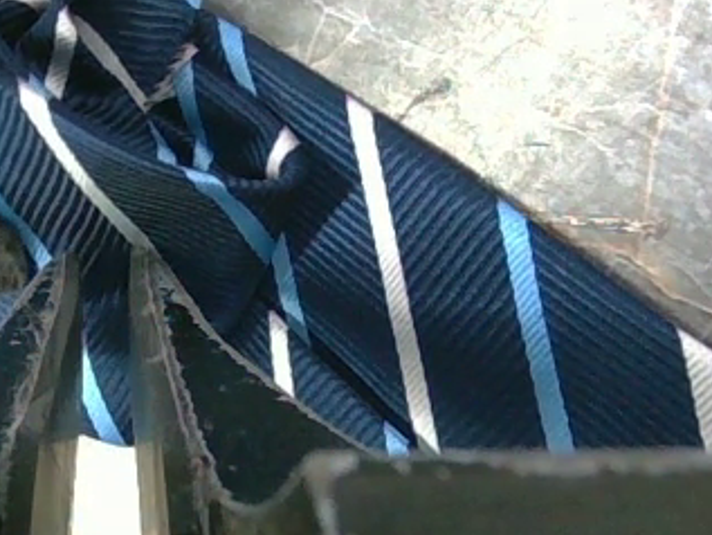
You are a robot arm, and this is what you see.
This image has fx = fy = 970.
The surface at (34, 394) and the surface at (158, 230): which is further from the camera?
The surface at (158, 230) is the more distant one.
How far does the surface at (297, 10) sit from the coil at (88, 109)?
3.5 cm
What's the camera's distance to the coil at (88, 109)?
Maybe 14.2 cm.
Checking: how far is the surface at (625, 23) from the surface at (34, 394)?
Around 8.3 cm, point to point.
